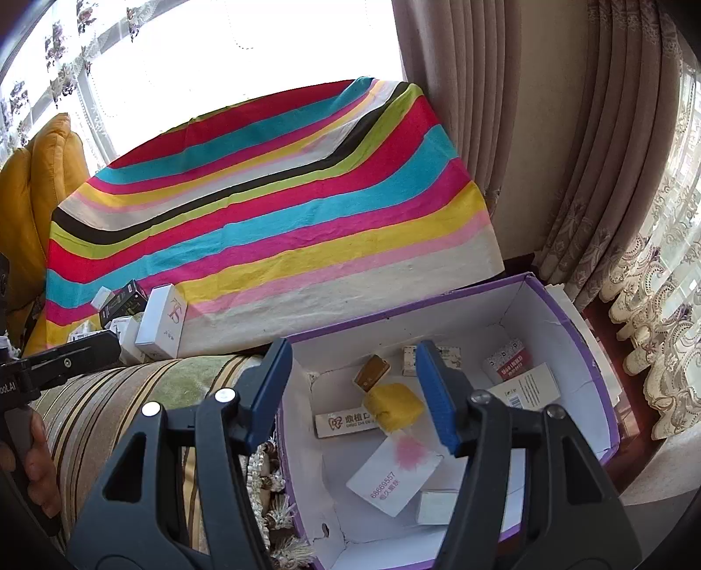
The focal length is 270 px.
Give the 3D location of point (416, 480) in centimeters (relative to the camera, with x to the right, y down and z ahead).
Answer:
(6.4, 21.5, 21.2)

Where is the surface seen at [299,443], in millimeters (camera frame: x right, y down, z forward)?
(-54, 167, 223)

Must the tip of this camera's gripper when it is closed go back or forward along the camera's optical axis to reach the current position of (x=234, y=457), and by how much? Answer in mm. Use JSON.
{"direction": "back", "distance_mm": 77}

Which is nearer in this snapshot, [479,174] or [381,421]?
[381,421]

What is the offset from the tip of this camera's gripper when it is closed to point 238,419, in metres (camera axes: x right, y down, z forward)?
(-0.037, 0.009, -0.061)

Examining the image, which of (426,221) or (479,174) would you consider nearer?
(426,221)

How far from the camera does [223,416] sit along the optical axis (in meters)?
0.066

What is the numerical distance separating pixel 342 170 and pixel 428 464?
48.0cm

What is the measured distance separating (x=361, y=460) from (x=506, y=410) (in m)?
0.262

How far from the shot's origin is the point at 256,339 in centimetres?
26.4

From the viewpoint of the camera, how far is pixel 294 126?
60.8cm

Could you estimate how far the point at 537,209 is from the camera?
2.577ft

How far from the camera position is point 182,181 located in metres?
0.579

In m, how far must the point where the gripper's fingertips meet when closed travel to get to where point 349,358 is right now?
0.202

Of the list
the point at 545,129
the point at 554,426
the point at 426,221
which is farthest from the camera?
the point at 545,129

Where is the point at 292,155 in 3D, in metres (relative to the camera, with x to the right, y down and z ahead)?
(-0.143, -0.267, 0.565)

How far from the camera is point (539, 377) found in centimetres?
24.4

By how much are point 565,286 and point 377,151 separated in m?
0.861

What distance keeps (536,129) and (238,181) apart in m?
0.777

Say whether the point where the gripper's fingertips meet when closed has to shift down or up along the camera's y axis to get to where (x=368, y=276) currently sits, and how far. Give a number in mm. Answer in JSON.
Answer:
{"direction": "up", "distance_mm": 32}

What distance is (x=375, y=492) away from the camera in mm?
209

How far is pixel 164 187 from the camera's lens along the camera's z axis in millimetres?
562

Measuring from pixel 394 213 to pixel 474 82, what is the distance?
0.342 meters

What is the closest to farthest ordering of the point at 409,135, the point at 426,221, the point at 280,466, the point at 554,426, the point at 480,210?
1. the point at 554,426
2. the point at 280,466
3. the point at 480,210
4. the point at 426,221
5. the point at 409,135

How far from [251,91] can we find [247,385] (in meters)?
0.758

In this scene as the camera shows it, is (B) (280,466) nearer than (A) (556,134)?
Yes

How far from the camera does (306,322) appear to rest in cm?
27.2
